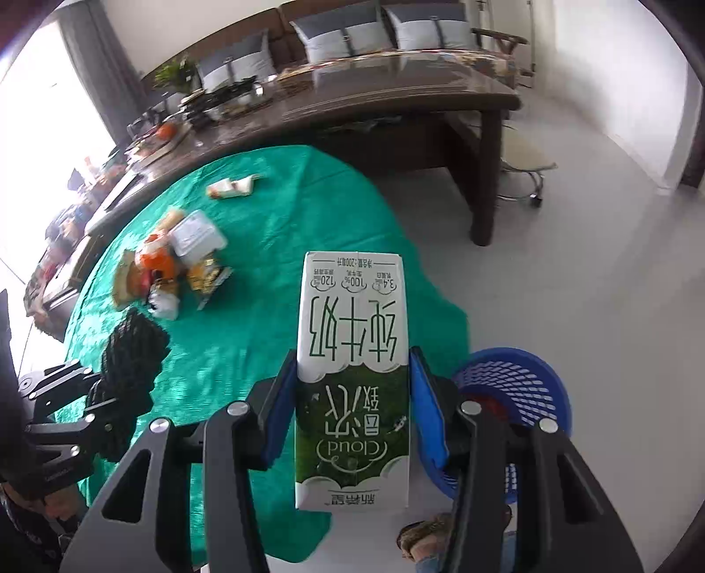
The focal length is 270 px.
Tell me: the blue basket at x=520, y=378 or point x=231, y=327, which is nearer the camera? Answer in a sentence. Comparing the blue basket at x=520, y=378 with point x=231, y=327, the nearer to the camera is point x=231, y=327.
Do you think point x=183, y=121 or the milk carton at x=352, y=375 is closer to the camera? Answer in a sentence. Between point x=183, y=121 and the milk carton at x=352, y=375, the lens is nearest to the milk carton at x=352, y=375.
How far away from the viewer does point x=401, y=396 sit? Tell me briefly. The z-distance from the camera to point x=401, y=396 is 10.2 centimeters.
How far is point x=222, y=225 from where the picture was taken? Tell me briefly. Point x=222, y=225 appears at a camera distance of 34.3 centimeters.
Estimate the real-world distance between the milk carton at x=352, y=375 and the blue basket at x=520, y=378. Answer in a sentence. The straight-line distance between the milk carton at x=352, y=375 and the blue basket at x=520, y=378 is 44.0 centimeters.
